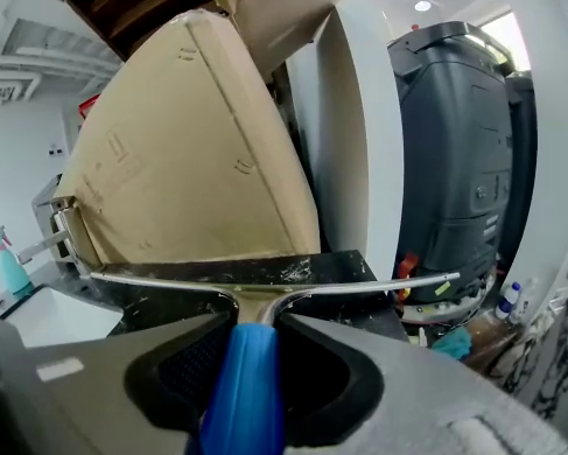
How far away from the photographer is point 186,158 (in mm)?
162

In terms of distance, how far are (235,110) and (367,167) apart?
0.336 m

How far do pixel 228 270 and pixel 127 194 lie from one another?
0.591 ft

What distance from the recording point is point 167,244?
0.761 ft

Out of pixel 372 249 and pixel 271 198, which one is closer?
pixel 271 198

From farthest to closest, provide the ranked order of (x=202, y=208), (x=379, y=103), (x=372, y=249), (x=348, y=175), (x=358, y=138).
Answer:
(x=348, y=175) → (x=372, y=249) → (x=358, y=138) → (x=379, y=103) → (x=202, y=208)

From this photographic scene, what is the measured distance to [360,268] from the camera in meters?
0.194

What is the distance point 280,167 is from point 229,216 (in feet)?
0.270

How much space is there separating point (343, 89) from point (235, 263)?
0.498 metres

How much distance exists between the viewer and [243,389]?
0.067 m

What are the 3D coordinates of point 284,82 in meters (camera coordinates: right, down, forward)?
(0.049, -1.534, 1.577)

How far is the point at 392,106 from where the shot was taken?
0.320 meters

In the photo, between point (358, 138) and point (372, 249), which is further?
point (372, 249)

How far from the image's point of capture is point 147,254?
24.9cm

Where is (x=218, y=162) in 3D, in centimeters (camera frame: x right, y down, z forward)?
(-6.6, -6.7, 16.7)

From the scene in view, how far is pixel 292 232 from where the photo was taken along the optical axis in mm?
220

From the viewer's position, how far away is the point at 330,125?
613 millimetres

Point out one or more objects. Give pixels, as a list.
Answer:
- long metal blade (249, 291)
- blue handle (246, 404)
